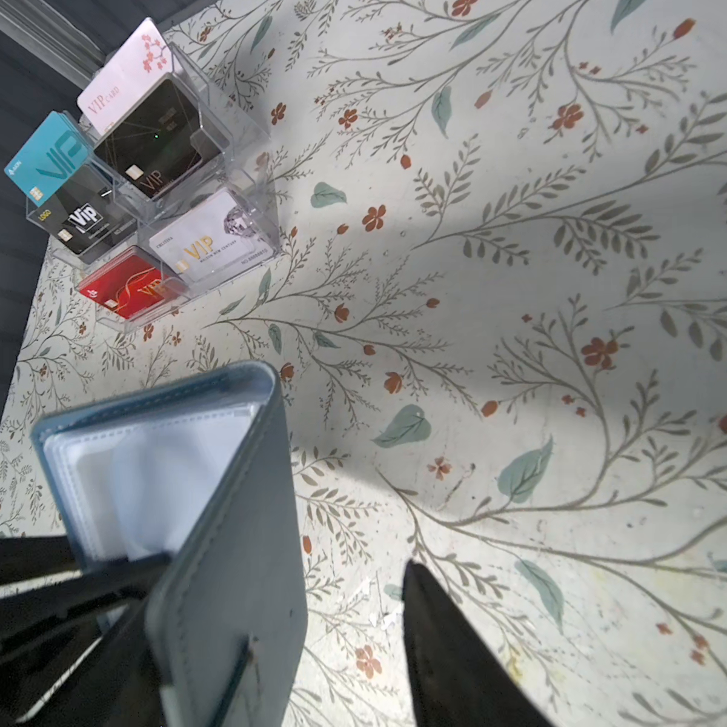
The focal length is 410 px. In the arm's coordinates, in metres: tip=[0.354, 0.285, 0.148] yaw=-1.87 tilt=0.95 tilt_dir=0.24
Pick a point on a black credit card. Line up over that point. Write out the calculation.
Black credit card: at (148, 147)
Where the gripper would land: (458, 536)
Offset right in the picture ≈ -0.163 m
Offset up in the picture ≈ 0.239 m
Picture right, in the arm's axes = (cos(yaw), sin(yaw)) = (cos(-1.87), sin(-1.87)) = (-0.295, -0.956)
Picture up, in the arm's axes = (-sin(yaw), cos(yaw)) = (0.956, -0.295)
Move = offset right * picture right + offset up * picture up = -0.163 * (-0.295, -0.956) + 0.239 * (0.956, -0.295) = (0.277, 0.085) m
Goal = tip + move = (0.354, 0.285) + (0.277, 0.085) = (0.631, 0.370) m
Length of the move = sqrt(0.277^2 + 0.085^2) = 0.290 m
Lined up before the move (within 0.02 m)? 0.290 >= 0.02, so no
